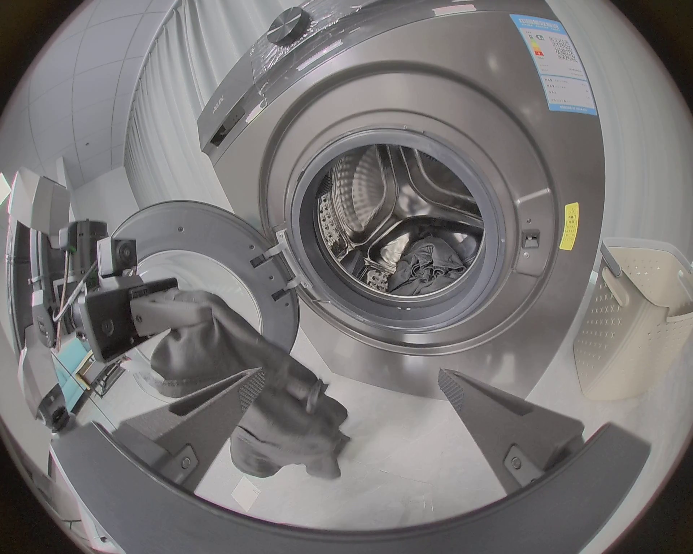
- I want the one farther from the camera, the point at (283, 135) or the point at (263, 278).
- The point at (263, 278)
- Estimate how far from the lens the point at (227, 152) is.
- 27.7 centimetres
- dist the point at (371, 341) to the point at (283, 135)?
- 42.0 centimetres
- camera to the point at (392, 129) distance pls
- 17.2 centimetres
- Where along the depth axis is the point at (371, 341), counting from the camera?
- 40.3 centimetres
